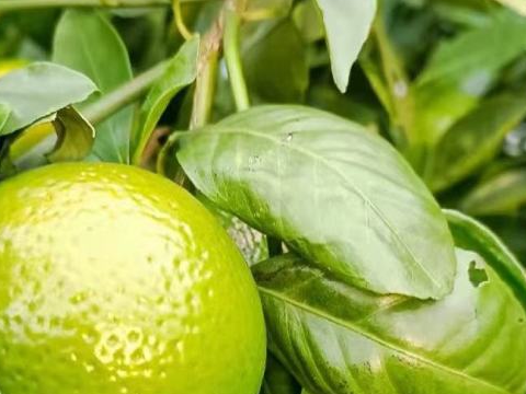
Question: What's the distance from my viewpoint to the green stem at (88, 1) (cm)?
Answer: Looks like 40.7 centimetres.

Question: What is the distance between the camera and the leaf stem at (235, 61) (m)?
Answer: It's 0.367 metres away.

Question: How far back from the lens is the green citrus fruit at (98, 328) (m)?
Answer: 0.300 metres.

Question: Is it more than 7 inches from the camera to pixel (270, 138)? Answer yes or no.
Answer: yes

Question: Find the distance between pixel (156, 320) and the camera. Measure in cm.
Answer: Roughly 30.5 centimetres.

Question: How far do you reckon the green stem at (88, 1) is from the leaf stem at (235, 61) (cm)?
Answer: roughly 5.8 centimetres

